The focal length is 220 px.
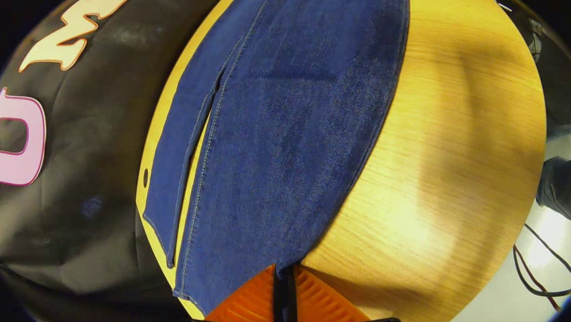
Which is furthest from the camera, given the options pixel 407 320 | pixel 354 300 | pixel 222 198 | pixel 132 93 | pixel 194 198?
pixel 132 93

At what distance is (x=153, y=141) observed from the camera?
49.1cm

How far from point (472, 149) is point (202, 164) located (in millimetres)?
241

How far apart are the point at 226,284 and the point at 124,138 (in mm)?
633

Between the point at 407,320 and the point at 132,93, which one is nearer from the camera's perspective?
the point at 407,320

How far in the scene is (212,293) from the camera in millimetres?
184

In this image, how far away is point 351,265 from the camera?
104mm

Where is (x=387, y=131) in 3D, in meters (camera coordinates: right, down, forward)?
(0.054, -0.019, 0.104)

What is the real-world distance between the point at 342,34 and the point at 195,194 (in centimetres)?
23.3

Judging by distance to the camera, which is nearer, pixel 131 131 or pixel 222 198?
pixel 222 198

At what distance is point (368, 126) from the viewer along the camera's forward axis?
11.1 cm

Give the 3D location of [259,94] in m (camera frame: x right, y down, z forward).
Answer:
(-0.023, -0.067, 0.180)

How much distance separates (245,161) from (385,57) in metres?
0.137

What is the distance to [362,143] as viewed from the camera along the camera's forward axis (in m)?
0.112

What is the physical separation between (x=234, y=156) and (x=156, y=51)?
2.095 feet

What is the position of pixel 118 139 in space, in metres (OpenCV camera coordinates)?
(-0.525, -0.096, 0.525)

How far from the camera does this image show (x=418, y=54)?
93mm

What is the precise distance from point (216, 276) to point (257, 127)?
0.563 feet

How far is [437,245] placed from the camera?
75 millimetres

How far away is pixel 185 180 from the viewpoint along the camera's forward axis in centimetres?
27.1

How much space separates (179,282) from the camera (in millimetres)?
239

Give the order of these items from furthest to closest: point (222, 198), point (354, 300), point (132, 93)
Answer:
1. point (132, 93)
2. point (222, 198)
3. point (354, 300)

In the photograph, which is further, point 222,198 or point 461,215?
point 222,198
